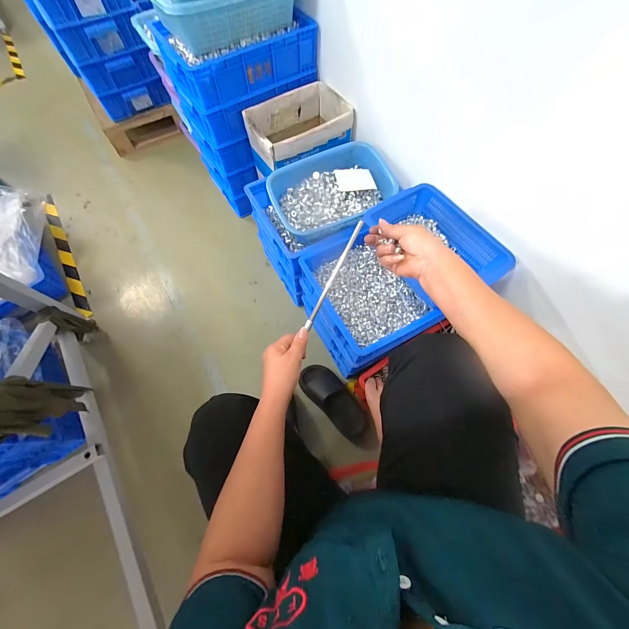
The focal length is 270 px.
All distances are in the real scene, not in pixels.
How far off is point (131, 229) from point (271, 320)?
2.416 ft

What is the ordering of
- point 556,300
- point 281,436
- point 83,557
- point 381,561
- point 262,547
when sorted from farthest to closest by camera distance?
point 83,557, point 556,300, point 281,436, point 262,547, point 381,561

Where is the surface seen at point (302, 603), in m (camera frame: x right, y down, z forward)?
(-0.009, 0.215, 0.202)

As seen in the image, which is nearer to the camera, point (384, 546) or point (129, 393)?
point (384, 546)

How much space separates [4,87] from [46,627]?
242.9cm

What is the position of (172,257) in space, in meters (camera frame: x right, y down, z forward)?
(-0.601, -0.244, 1.147)

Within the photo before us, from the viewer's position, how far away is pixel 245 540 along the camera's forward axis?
30.2cm

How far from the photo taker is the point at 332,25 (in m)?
0.767

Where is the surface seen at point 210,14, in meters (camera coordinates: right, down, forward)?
(-0.260, -0.749, 0.674)

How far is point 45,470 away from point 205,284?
693mm

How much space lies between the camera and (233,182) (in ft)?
3.395

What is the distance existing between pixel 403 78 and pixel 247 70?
44.2cm

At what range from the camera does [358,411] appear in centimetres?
76.0

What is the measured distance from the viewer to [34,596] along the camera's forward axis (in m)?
0.775

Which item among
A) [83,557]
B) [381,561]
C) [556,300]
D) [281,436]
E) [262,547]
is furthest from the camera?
[83,557]

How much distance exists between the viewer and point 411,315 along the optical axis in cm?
69.0

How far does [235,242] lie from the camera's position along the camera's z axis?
1075mm

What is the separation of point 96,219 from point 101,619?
1416 millimetres

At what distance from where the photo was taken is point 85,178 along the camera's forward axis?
1.207 meters

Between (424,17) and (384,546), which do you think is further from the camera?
(424,17)

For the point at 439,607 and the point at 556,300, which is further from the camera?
the point at 556,300

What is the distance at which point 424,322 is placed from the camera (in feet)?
1.984

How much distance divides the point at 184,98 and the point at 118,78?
0.543 metres
